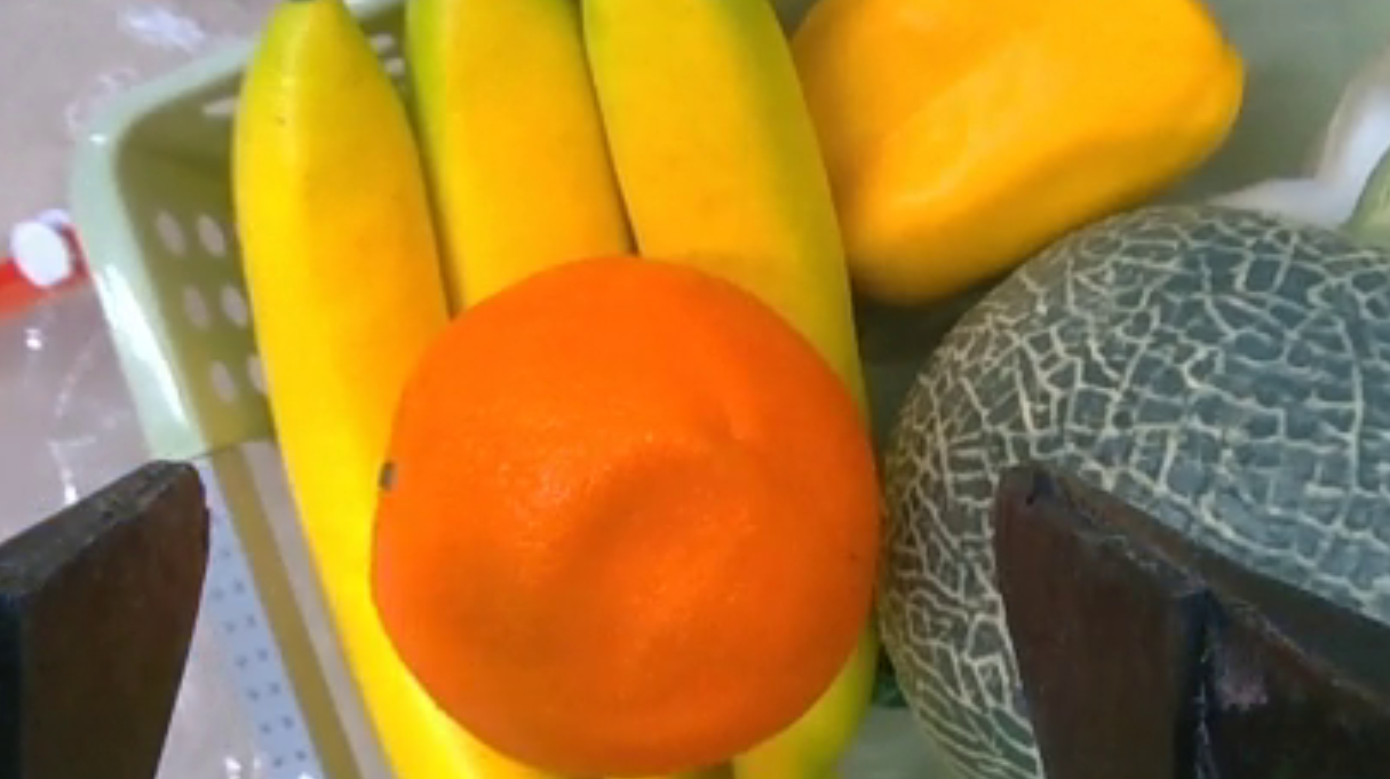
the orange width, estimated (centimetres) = 7.1
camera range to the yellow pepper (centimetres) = 23.0
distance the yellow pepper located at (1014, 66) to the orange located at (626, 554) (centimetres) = 11.5
